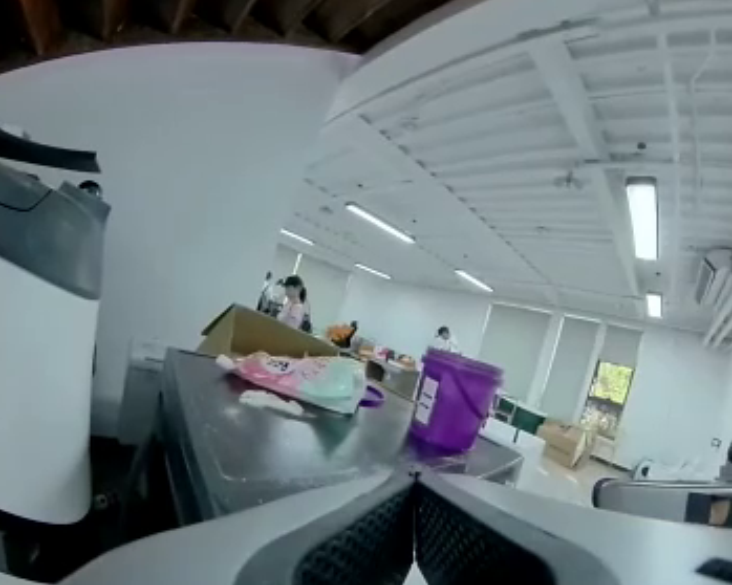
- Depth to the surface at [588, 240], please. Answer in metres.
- Around 2.76 meters
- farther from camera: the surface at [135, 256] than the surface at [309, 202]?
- Nope
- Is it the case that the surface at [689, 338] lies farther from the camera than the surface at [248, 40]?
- Yep
